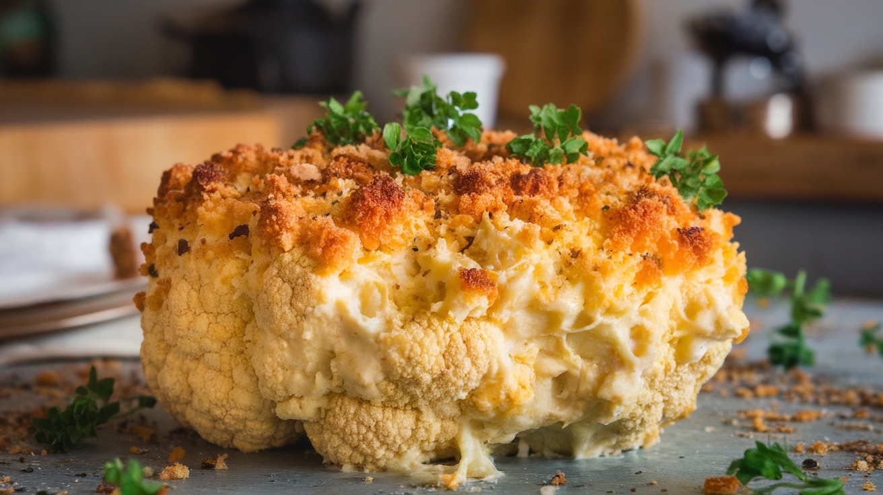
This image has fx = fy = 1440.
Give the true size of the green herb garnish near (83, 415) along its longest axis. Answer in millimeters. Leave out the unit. 39
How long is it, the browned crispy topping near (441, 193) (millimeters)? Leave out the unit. 176
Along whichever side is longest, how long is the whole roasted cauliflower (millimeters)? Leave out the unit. 177
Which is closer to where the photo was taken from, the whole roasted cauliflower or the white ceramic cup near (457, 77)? whole roasted cauliflower
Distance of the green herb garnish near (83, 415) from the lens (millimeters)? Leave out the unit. 454
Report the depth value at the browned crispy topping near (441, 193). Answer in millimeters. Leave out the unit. 436
